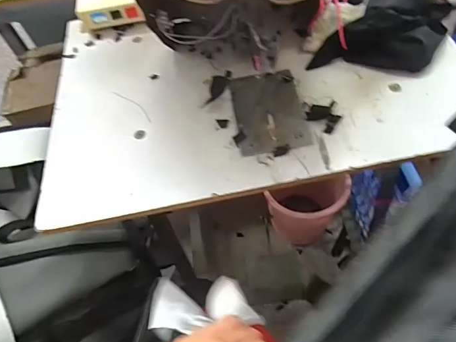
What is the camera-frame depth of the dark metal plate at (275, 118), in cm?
52.3
